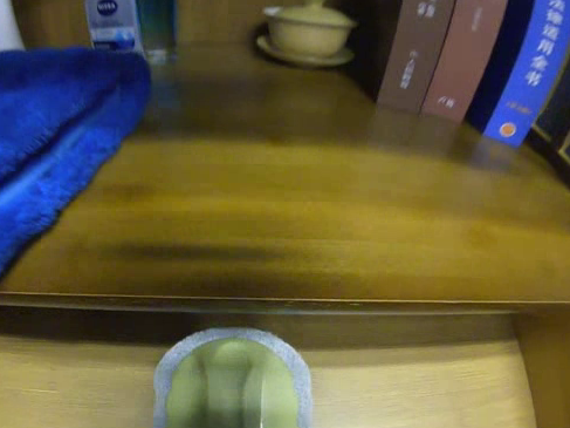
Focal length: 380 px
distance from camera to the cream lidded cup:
0.284 m
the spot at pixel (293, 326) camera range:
0.254 m
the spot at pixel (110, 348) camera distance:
0.221 m
